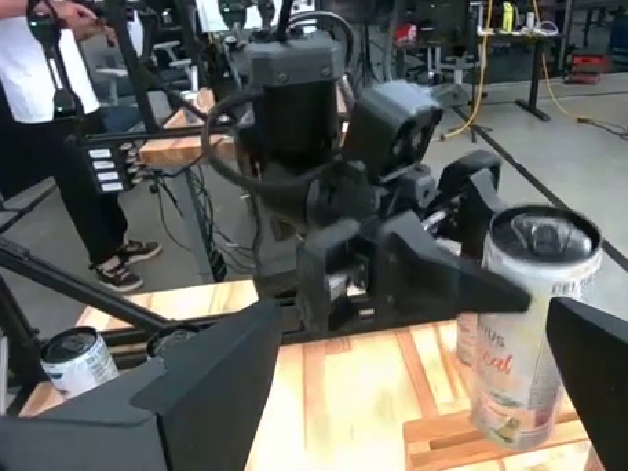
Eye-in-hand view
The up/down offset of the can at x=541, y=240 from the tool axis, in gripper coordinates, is 2.1cm down.
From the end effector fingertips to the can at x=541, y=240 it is 13.5cm.
